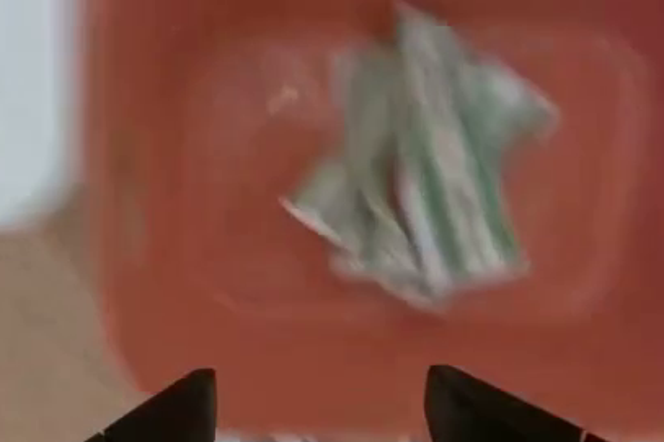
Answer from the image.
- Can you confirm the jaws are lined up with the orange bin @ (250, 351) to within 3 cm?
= no
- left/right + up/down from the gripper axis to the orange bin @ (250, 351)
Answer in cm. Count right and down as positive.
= (-1.7, 3.9)
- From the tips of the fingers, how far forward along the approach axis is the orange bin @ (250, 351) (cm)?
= 9.4
